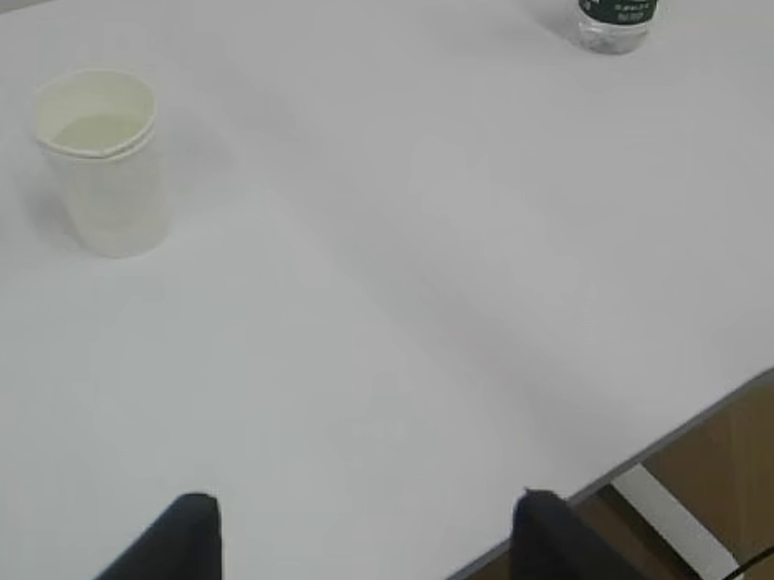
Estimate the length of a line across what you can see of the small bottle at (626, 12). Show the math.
Real size ≈ 5.2 cm
Edges: (581, 12), (654, 12)
Size in pixels = 654 - 581 = 73 px
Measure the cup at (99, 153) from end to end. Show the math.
Real size ≈ 10.4 cm
Edges: (89, 69), (112, 256)
Size in pixels = sqrt((112 - 89)^2 + (256 - 69)^2) = 188 px
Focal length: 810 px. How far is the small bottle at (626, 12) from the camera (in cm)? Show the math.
Depth = focal length * real size / size in pixels = 810 * 5.2 / 73 = 57.7 cm
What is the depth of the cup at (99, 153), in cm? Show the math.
Depth = focal length * real size / size in pixels = 810 * 10.4 / 188 = 44.8 cm
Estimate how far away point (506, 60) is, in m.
0.626
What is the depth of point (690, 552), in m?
1.164
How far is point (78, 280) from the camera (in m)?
0.475
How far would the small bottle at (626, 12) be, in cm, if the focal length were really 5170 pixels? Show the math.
Depth = focal length * real size / size in pixels = 5170 * 5.2 / 73 = 368.3 cm
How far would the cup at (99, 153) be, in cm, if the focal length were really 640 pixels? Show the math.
Depth = focal length * real size / size in pixels = 640 * 10.4 / 188 = 35.4 cm
